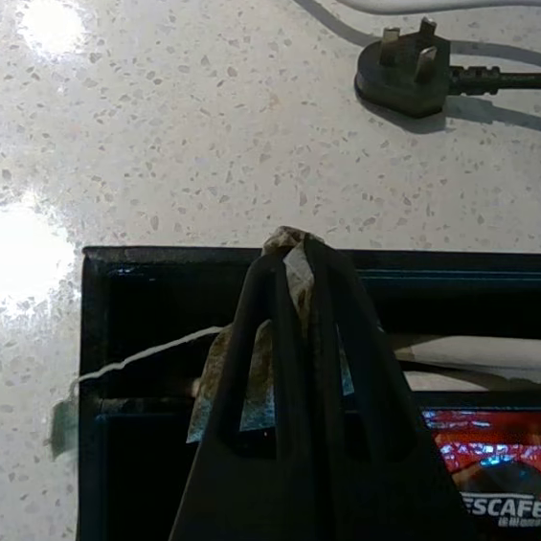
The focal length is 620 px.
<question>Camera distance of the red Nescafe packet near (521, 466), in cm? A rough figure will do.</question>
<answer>The camera is 19 cm from the red Nescafe packet near (521, 466).</answer>
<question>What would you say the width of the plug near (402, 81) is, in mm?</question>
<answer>I'd say 39 mm.</answer>
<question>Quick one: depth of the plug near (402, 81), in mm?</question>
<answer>Roughly 256 mm from the viewpoint.</answer>
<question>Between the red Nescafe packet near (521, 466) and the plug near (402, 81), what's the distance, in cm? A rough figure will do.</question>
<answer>16 cm or so.</answer>
